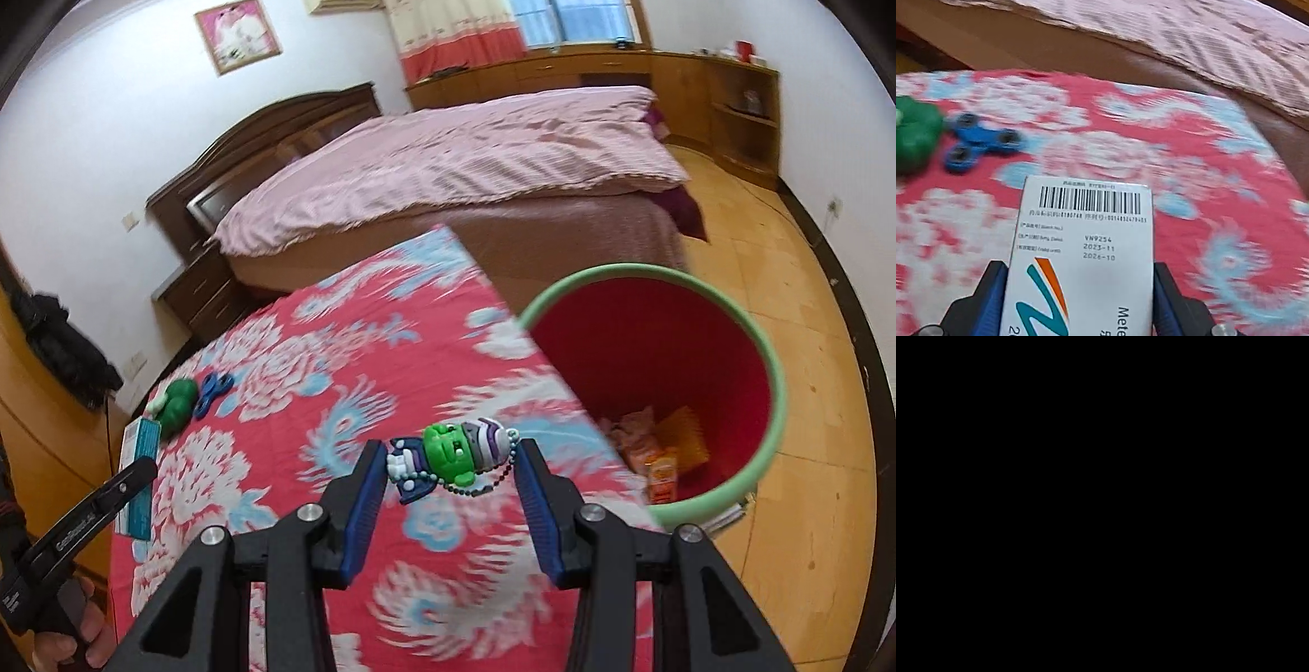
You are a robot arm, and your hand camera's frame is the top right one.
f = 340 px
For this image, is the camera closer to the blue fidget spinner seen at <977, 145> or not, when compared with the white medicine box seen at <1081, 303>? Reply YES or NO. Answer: NO
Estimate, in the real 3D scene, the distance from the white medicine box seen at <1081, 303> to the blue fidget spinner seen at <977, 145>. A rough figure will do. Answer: ~21 cm
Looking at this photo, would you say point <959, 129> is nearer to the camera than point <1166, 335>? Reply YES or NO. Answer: NO
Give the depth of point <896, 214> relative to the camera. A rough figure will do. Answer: ~21 cm
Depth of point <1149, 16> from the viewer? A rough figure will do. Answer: ~87 cm
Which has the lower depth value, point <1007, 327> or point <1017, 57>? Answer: point <1007, 327>
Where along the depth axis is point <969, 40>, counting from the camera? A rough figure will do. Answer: ~107 cm
